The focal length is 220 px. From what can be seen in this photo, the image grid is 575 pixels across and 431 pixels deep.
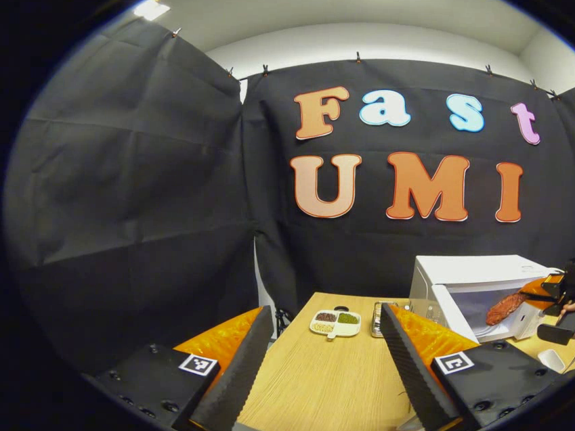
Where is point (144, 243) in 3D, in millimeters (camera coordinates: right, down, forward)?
(-447, 95, 562)

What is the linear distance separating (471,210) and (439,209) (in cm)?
15.6

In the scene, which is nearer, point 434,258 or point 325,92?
point 434,258

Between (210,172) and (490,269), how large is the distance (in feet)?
3.50

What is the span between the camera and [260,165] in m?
1.07

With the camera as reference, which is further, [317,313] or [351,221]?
[351,221]

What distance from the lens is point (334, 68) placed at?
0.88m

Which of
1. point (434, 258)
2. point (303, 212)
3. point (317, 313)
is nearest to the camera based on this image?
point (434, 258)

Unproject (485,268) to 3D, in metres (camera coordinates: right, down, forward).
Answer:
(0.531, 0.168, 0.391)

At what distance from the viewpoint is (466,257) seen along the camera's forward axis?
51.4 centimetres

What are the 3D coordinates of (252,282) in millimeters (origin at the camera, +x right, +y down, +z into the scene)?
(-189, 386, 1058)

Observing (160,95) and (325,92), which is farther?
(325,92)

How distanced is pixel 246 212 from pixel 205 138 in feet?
1.50

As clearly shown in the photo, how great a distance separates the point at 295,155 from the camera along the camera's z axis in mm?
978

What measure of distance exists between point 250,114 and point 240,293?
105.0 centimetres

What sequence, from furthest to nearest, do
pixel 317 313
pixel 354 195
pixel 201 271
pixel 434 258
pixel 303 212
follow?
pixel 303 212 → pixel 354 195 → pixel 201 271 → pixel 317 313 → pixel 434 258

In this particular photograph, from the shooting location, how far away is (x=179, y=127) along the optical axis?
706 millimetres

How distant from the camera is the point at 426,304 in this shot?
37.8 centimetres

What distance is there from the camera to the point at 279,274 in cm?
111.0

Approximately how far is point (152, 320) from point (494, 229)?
137.7cm

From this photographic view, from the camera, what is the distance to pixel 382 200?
81.9cm

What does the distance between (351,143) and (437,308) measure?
79.4cm

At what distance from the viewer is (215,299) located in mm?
809
